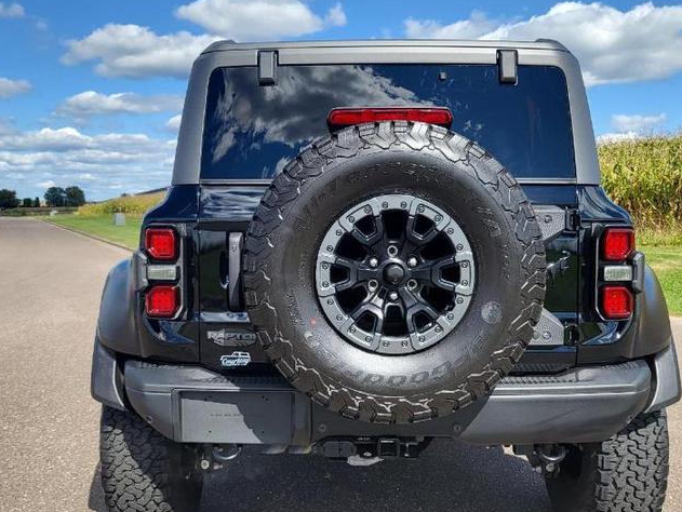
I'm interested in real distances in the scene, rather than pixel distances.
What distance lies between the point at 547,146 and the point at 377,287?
1048mm

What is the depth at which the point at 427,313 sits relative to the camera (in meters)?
2.34

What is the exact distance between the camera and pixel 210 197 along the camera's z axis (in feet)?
8.70

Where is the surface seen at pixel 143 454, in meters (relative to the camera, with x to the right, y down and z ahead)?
(-0.82, 0.82, 2.85)

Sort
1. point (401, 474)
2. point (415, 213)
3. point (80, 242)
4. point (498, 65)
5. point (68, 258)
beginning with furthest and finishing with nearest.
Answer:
point (80, 242) > point (68, 258) > point (401, 474) > point (498, 65) > point (415, 213)

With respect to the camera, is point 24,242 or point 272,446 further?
point 24,242

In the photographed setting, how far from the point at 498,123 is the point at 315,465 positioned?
2152mm

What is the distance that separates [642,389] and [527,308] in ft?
2.16

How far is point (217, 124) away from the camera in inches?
113

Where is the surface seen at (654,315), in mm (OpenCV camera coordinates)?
(1217, 234, 2724)

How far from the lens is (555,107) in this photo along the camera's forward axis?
2902mm

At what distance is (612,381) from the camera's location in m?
2.54

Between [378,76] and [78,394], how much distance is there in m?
3.64

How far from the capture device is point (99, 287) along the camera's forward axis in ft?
38.2

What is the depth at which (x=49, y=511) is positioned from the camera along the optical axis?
323 cm

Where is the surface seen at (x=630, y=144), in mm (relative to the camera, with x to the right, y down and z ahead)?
(8218, -3170, 20055)

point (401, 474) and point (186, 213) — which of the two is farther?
point (401, 474)

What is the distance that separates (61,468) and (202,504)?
3.19 ft

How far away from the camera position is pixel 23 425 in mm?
4524

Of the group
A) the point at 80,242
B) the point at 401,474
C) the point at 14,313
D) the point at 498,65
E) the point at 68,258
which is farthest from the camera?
the point at 80,242

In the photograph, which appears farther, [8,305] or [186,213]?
[8,305]

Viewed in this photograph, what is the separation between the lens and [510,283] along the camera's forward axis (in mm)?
2264

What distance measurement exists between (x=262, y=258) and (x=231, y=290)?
1.02 feet
